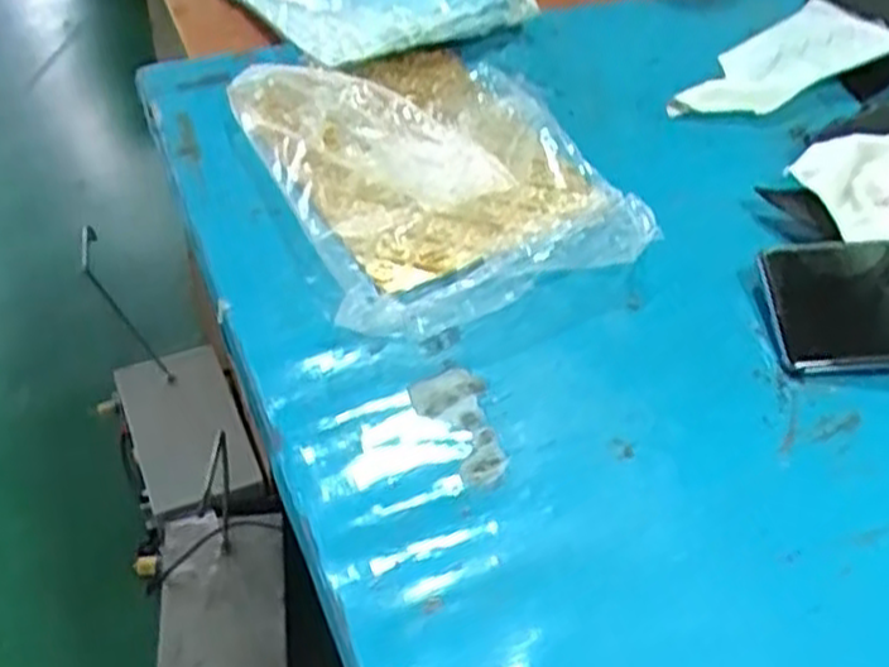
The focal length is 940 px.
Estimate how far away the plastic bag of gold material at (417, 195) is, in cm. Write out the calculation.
Edge pixels: (229, 85), (657, 233)
Physical span ≈ 25.2 cm
Apparent span = √((657 - 229)² + (233 - 85)²) = 453 px
Distance from the camera = focal length × physical span / apparent span = 940 × 25.2 / 453 = 52.3 cm
